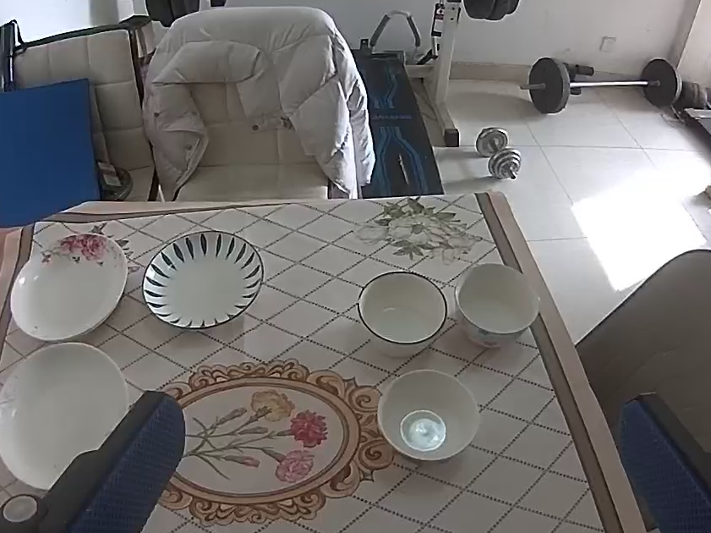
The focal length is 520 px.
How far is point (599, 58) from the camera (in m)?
2.662
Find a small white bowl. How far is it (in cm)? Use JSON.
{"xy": [426, 414], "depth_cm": 59.4}
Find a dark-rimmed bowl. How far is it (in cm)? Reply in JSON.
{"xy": [403, 311], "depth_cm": 71.6}
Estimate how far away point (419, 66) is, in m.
2.396
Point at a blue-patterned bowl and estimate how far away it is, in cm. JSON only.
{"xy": [496, 304], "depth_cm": 71.9}
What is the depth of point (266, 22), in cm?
114.3
